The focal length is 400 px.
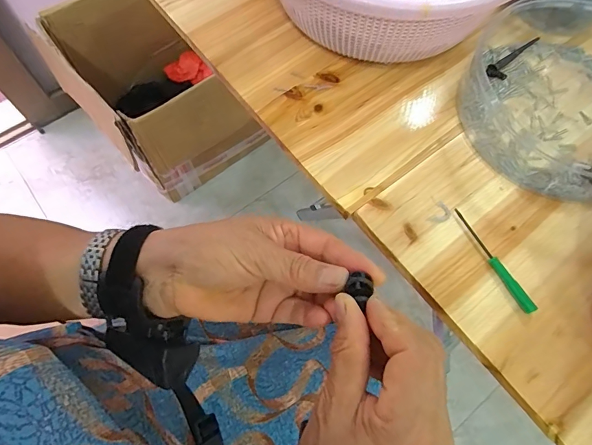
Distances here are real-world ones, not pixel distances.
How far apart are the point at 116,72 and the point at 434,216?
120.2 cm

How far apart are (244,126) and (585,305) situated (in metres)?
0.898

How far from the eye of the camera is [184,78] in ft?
3.978

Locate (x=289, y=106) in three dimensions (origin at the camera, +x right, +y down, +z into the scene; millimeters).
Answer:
(-7, -114, 391)

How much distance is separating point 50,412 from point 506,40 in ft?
1.691

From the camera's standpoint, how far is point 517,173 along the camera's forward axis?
359mm

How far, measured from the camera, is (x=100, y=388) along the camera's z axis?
30.5cm

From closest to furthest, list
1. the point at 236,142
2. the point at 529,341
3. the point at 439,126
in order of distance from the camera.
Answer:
the point at 529,341 → the point at 439,126 → the point at 236,142

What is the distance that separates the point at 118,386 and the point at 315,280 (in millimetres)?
196

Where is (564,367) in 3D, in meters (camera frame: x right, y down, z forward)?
(0.201, 0.109, 0.298)

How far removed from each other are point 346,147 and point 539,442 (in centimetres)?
102.2

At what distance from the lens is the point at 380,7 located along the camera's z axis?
0.999ft

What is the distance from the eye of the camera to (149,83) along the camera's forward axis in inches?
50.05

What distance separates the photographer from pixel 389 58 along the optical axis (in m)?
0.382

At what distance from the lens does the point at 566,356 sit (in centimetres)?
30.1

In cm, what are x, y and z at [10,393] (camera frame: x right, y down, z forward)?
(-14.4, 8.6, 20.1)

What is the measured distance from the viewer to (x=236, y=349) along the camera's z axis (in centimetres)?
45.9

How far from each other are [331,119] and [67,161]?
3.733 feet

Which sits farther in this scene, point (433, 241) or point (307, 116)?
point (307, 116)

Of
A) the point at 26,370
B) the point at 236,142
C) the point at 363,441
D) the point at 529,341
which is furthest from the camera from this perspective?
the point at 236,142

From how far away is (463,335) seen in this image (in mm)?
307

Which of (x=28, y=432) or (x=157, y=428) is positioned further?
(x=157, y=428)

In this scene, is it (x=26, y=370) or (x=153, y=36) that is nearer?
(x=26, y=370)
